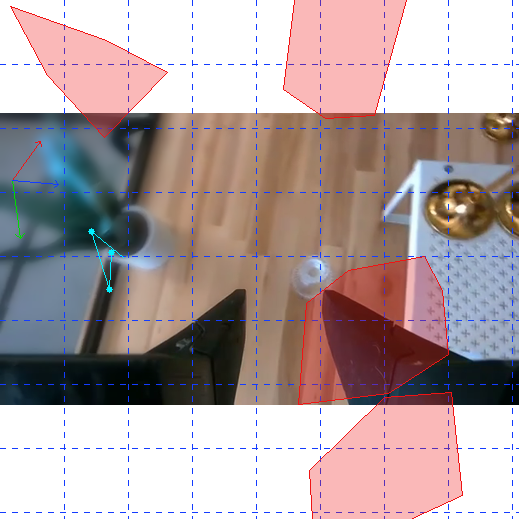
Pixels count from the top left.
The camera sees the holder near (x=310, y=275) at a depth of 352 mm.
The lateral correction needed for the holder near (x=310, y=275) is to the right.
